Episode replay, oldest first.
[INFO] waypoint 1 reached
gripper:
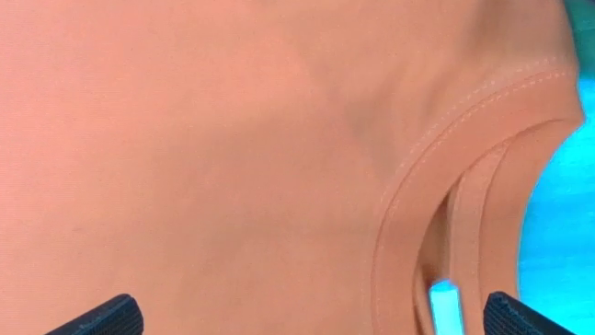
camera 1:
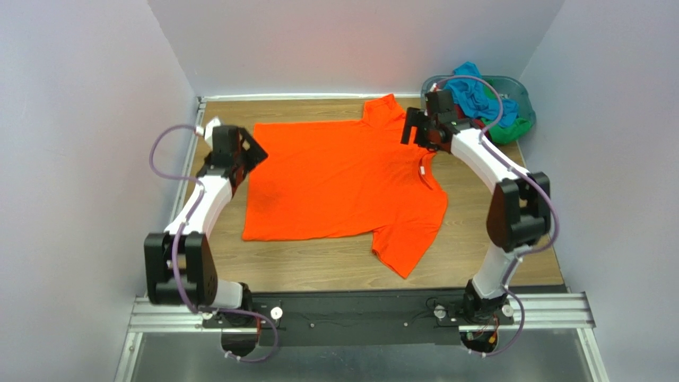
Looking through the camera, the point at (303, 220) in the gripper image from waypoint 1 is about 0.267 m away.
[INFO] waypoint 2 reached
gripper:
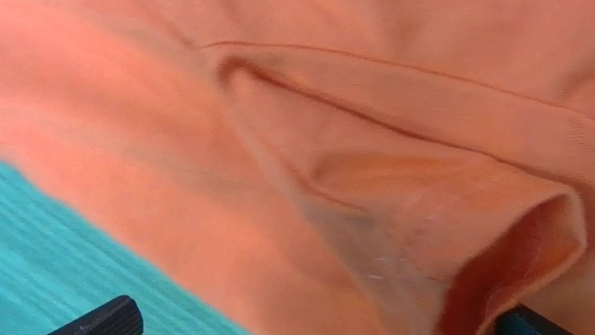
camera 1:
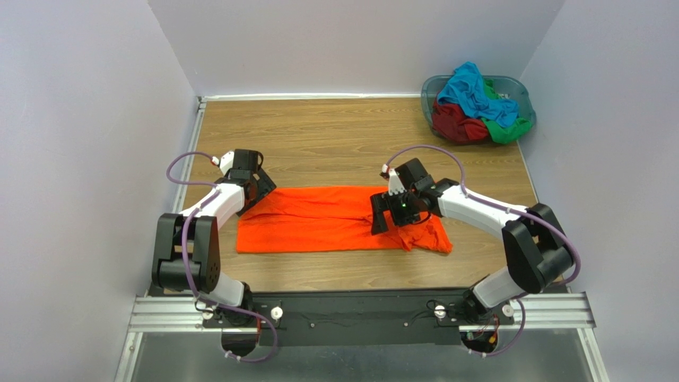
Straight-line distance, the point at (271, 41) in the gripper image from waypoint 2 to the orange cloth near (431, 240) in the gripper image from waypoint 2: 0.067 m.
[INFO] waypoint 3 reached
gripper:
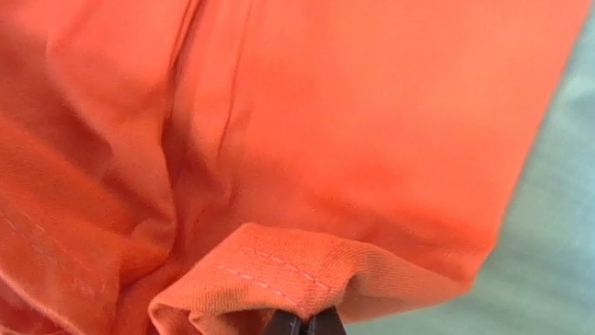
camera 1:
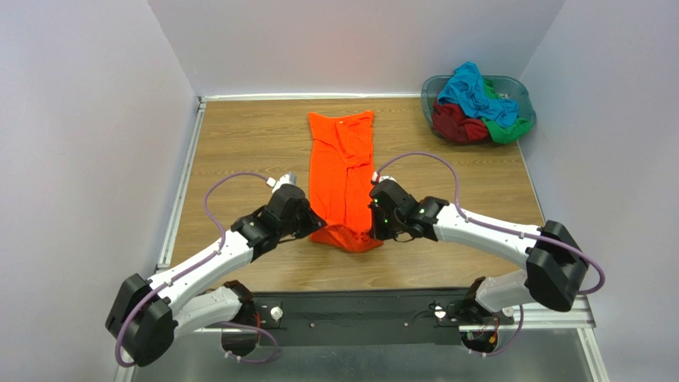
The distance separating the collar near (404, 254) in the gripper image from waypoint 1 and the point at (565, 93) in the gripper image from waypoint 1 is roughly 0.093 m.
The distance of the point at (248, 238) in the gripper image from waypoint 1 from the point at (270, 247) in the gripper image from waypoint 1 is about 0.011 m.
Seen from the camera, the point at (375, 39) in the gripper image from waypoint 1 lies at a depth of 0.257 m.
